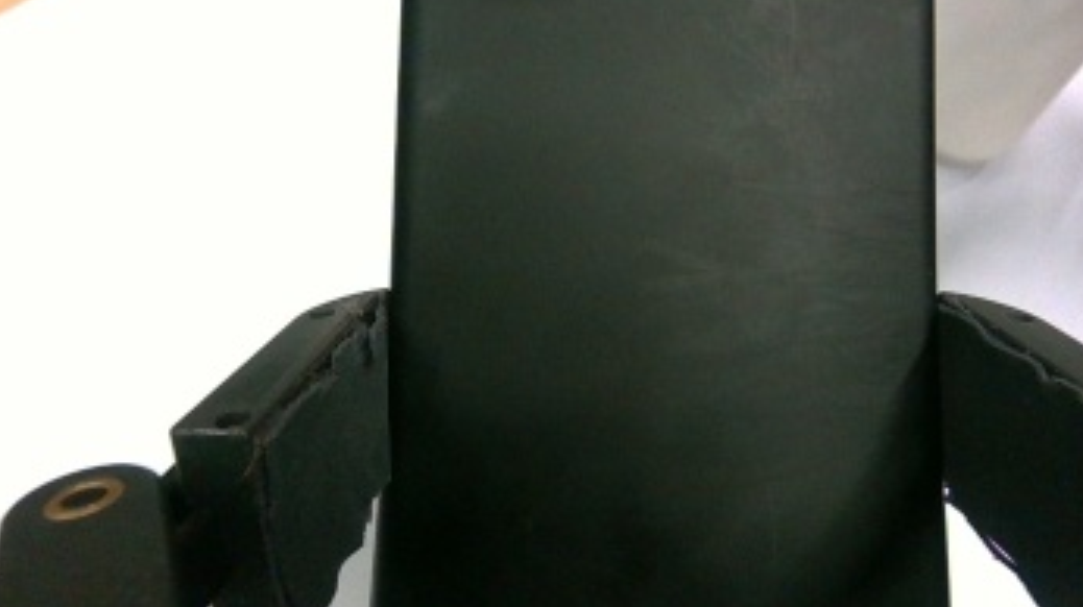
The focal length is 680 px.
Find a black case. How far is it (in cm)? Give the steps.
Pixel: (662, 520)
Opposite edges: (392, 309), (931, 309)
Apparent size = 931 − 392 = 539 px
Physical size ≈ 7.3 cm
Distance = focal length × physical size ÷ apparent size = 680 × 7.3 ÷ 539 = 9.2 cm
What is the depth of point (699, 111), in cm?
9.2
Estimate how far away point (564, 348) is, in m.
0.091
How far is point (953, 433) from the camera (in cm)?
8.9
